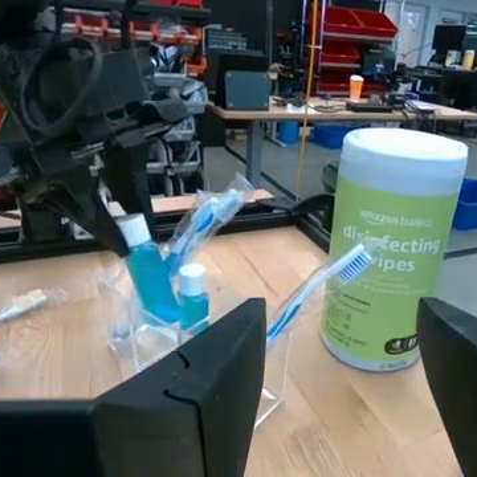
**Operator question: is the green wipes canister on the right of the gripper? Yes or no?**
yes

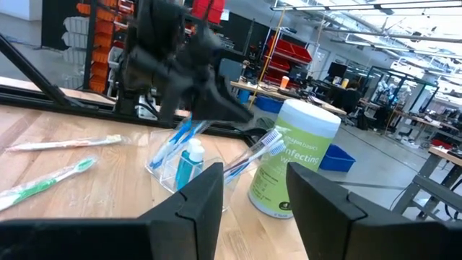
**Operator question: is the teal bottle located at <189, 162> on the right of the gripper? Yes or no?**
no

